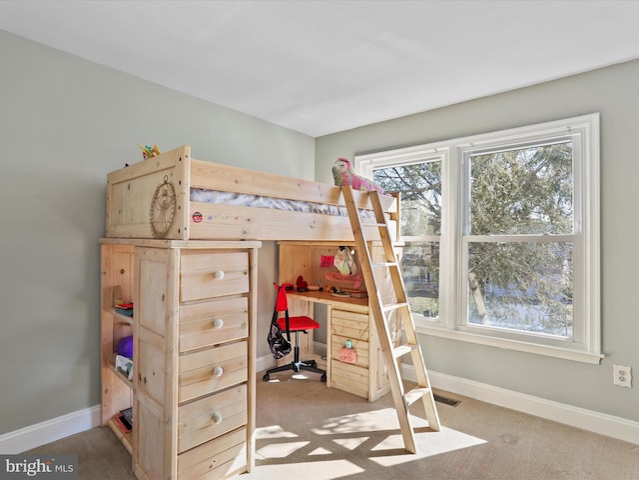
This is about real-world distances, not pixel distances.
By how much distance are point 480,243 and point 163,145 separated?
2.69 m

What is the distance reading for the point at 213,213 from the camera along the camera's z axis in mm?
1829

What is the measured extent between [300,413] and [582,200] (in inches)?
100.0

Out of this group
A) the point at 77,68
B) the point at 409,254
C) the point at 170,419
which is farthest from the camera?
the point at 409,254

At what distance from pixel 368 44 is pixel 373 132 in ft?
4.94

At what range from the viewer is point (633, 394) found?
236cm

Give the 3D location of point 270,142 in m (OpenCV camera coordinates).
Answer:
(-0.50, -0.98, 3.66)

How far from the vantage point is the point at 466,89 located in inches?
111

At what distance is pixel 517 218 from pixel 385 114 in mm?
1475

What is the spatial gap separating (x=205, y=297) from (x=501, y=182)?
8.07 ft

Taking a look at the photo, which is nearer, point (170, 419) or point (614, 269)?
point (170, 419)

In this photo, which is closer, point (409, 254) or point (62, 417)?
point (62, 417)

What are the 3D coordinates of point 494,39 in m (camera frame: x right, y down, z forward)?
(1.03, -1.17, 2.12)

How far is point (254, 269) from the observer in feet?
6.63

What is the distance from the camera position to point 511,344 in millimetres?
2797

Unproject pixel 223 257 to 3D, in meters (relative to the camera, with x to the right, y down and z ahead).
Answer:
(-0.50, 0.09, 1.89)

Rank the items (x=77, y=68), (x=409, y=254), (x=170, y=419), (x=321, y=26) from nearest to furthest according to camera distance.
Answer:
(x=170, y=419), (x=321, y=26), (x=77, y=68), (x=409, y=254)

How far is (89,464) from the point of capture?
205 centimetres

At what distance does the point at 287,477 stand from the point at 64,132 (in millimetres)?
2491

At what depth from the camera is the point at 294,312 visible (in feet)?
12.4

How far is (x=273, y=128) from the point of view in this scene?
3689 millimetres

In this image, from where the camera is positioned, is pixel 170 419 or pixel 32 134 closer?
pixel 170 419

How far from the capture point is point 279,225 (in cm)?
215
